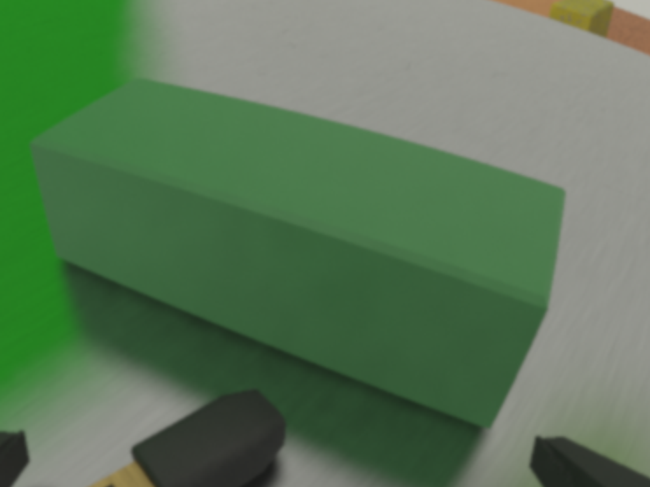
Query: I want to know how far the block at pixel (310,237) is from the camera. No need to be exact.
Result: 100 mm.
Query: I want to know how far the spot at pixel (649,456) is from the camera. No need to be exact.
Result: 105 mm.
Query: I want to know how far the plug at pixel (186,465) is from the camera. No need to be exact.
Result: 84 mm.
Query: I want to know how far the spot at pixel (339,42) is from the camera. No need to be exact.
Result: 278 mm.
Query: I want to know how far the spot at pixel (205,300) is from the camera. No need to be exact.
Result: 121 mm.
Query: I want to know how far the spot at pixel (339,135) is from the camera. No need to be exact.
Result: 124 mm.
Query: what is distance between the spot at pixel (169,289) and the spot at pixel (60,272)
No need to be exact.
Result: 33 mm.
